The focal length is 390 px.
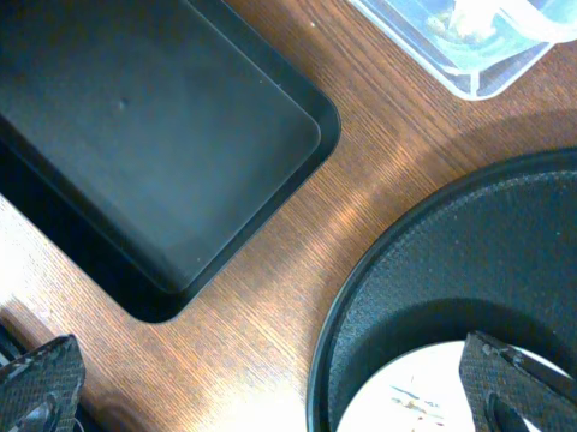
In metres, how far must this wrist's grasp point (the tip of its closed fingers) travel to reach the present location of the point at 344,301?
0.192

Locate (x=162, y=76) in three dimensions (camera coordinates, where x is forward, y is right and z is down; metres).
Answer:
(0.274, -0.089, -0.100)

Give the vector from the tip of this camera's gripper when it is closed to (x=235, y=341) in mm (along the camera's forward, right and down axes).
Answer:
(198, -36, 61)

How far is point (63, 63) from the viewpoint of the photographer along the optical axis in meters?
0.275

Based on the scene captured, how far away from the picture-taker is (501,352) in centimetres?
8.1

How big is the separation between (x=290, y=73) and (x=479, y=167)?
146mm

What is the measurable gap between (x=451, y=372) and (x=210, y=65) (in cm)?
27.8

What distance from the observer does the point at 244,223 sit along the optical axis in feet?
0.925

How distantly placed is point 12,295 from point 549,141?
1.353ft

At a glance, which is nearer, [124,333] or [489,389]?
[489,389]

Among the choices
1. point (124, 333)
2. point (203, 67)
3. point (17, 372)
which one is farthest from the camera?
point (124, 333)

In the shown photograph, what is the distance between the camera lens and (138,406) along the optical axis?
0.987 feet

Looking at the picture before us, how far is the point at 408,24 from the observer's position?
26.5 centimetres

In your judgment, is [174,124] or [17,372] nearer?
[17,372]

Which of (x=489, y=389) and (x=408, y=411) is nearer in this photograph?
(x=489, y=389)

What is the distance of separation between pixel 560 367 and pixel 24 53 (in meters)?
0.450

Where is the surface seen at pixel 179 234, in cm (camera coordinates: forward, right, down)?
(28.4, -8.0, 1.4)

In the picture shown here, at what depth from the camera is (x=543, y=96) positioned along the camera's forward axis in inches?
10.62

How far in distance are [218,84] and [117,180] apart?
0.102 metres

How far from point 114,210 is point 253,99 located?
13.0cm

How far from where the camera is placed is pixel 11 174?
0.272 meters

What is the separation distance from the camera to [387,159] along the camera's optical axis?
0.277 metres

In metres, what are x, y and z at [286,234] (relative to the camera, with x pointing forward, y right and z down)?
(0.284, -0.002, 0.013)

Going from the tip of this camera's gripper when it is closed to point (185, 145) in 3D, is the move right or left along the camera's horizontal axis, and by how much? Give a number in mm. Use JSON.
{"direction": "left", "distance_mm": 70}

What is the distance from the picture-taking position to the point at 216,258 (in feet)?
0.931

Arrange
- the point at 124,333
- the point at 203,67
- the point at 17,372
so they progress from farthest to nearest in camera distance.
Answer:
the point at 124,333, the point at 203,67, the point at 17,372

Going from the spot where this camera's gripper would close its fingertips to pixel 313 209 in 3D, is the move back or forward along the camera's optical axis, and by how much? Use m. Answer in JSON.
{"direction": "forward", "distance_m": 0.187}
